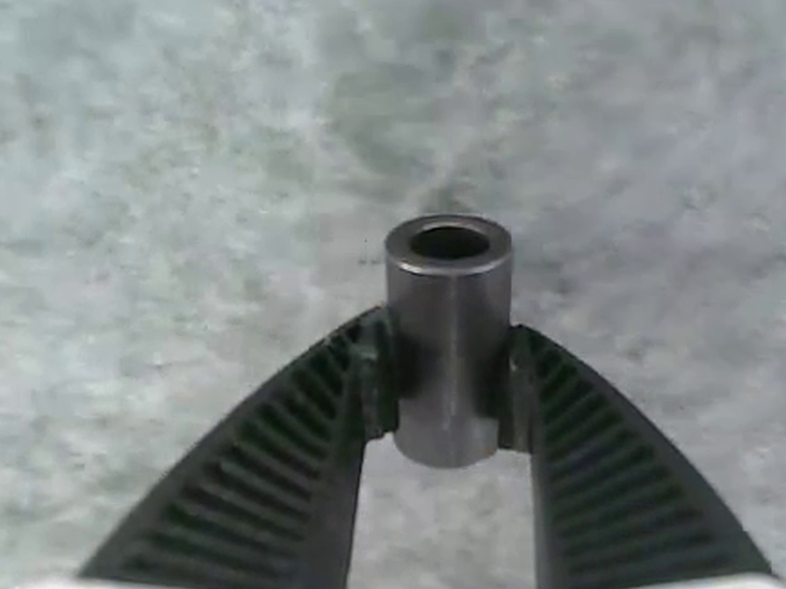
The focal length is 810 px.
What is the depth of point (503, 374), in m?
0.12
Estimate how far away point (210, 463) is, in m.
0.09
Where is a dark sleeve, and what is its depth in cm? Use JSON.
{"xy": [445, 297], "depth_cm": 11.2}
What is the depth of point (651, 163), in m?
0.13
